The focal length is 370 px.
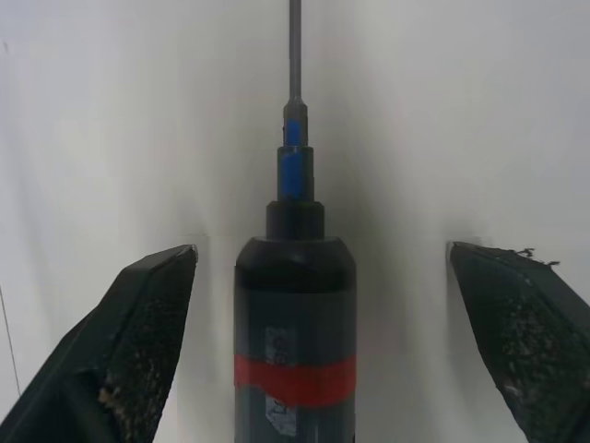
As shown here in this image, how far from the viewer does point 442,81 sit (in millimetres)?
101

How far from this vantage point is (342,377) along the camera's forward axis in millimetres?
84

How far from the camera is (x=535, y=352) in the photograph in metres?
0.066

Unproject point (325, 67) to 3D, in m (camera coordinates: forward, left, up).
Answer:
(0.107, -0.009, 0.046)

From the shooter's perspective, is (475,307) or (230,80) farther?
(230,80)

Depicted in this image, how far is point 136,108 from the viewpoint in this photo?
5.01 inches

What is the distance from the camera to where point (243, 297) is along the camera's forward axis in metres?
0.087

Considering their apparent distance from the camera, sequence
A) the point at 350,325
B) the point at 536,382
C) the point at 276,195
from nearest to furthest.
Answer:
the point at 536,382
the point at 350,325
the point at 276,195

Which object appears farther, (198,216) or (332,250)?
(198,216)

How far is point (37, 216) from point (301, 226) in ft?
0.409

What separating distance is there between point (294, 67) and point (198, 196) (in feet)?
0.167

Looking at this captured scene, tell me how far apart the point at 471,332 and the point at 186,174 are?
0.101 metres

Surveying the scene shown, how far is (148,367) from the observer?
0.227 feet

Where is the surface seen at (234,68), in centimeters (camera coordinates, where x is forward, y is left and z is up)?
(11.4, 1.9, 4.9)

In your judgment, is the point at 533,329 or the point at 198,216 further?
the point at 198,216

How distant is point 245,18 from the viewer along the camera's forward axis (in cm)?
11.1

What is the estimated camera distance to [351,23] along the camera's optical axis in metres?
0.104

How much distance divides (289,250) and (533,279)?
4.9 centimetres

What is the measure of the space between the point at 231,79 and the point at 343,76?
35 millimetres

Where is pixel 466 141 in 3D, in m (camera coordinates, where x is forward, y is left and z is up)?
(0.101, -0.048, 0.023)

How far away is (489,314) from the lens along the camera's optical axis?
7.9 centimetres

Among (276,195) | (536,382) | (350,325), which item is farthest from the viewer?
(276,195)

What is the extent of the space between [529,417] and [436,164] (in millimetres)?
64
